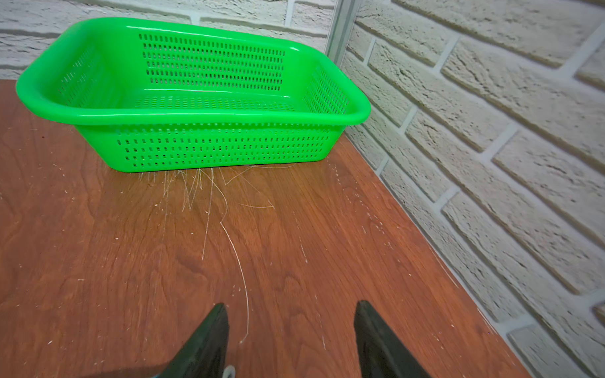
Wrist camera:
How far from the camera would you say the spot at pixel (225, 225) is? The depth is 25.1 cm.
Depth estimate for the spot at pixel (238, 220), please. Approximately 26.1 cm.
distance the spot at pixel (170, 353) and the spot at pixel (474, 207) About 36.6 cm apart.
